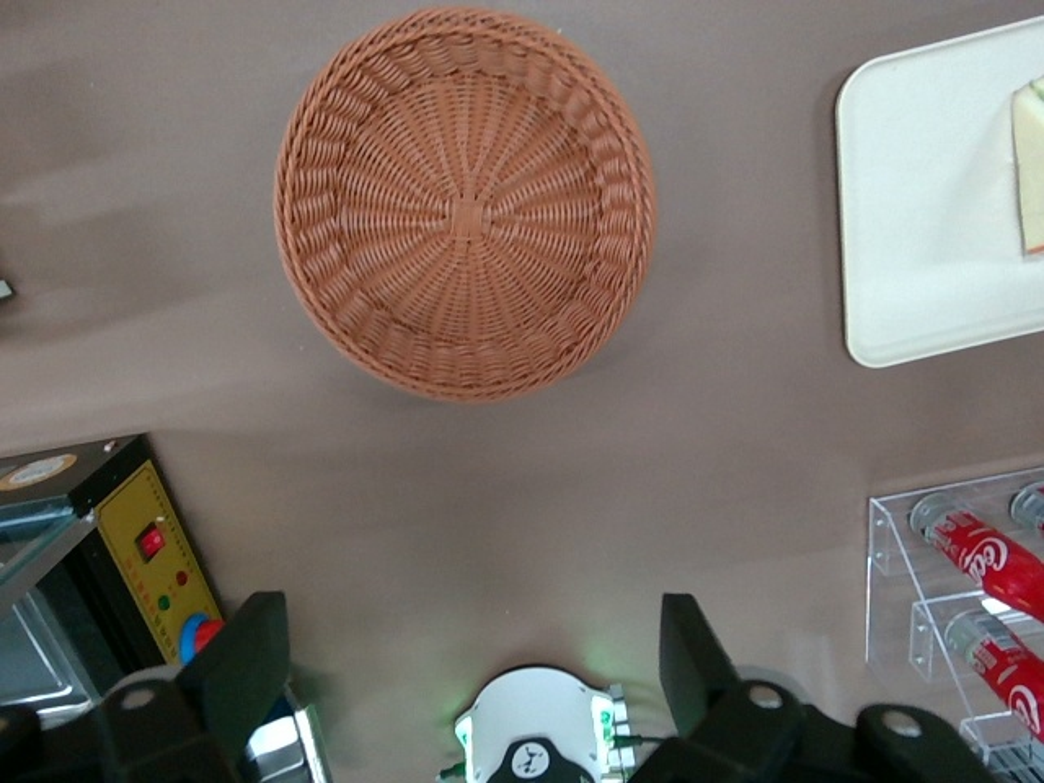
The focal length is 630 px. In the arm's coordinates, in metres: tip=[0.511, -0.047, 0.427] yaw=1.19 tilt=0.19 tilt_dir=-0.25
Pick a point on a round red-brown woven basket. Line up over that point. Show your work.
Round red-brown woven basket: at (465, 199)
Where the gripper would land: (496, 296)
Offset right in the image: about -0.024 m
Offset up in the image: about 0.081 m
Image right, in the arm's axes = (cos(yaw), sin(yaw)) = (cos(1.19), sin(1.19)) = (0.372, 0.928)
Image up, in the arm's axes = (-sin(yaw), cos(yaw)) = (-0.928, 0.372)
Move = offset right * image right + offset up * image up = -0.024 * (0.372, 0.928) + 0.081 * (-0.928, 0.372) = (-0.084, 0.008) m
New position = tip + move = (0.511, -0.047) + (-0.084, 0.008) = (0.427, -0.039) m
Distance to move = sqrt((-0.084)^2 + 0.008^2) = 0.084 m
Lined up before moving (within 0.02 m)? 0.084 >= 0.02, so no
